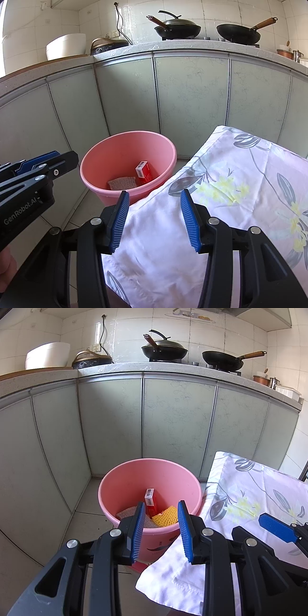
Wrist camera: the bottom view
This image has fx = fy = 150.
> From the camera's point of view, which is nearer: point [250, 510] or the red box located at [150, 501]? Reply in plain English.
Of point [250, 510] and the red box located at [150, 501], the shallower in depth is point [250, 510].
> Depth comparison between the pink bucket located at [125, 479] and point [130, 551]: which is farther? Reply in plain English.
In terms of distance to the camera, between the pink bucket located at [125, 479] and point [130, 551] the larger belongs to the pink bucket located at [125, 479].
> Distance from the red box located at [150, 501] to the pink bucket located at [125, 479], in cm? Reply in plain English.
The red box located at [150, 501] lies at a distance from the pink bucket located at [125, 479] of about 9.9 cm.
